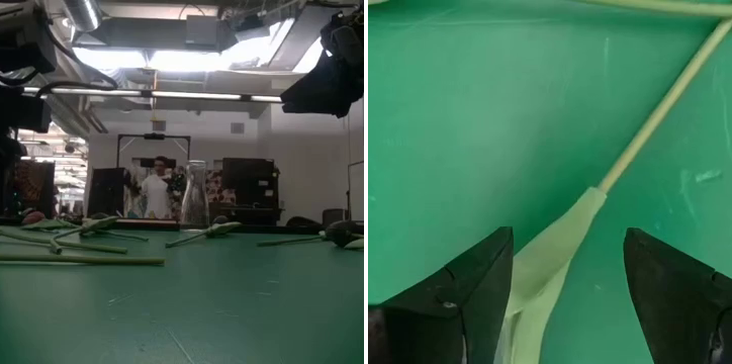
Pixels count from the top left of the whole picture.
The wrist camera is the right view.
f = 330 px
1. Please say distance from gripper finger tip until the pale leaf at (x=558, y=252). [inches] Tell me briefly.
Approximately 1 inch.
